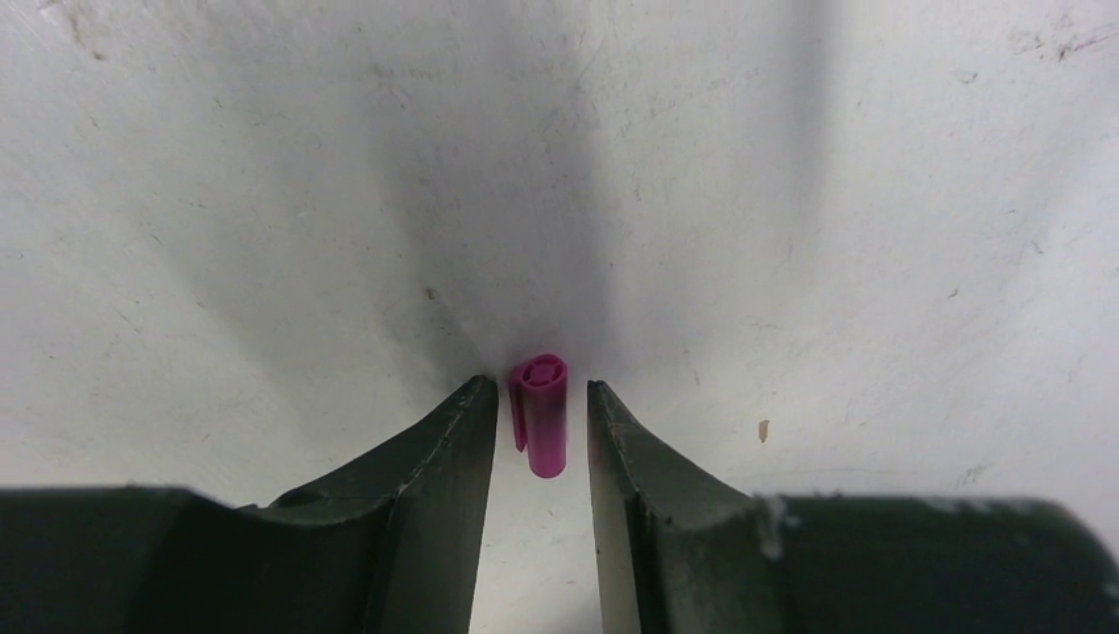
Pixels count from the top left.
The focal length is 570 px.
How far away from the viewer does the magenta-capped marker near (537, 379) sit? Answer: 5.6 in.
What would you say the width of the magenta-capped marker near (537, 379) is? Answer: About 0.6 in, judging by the image.
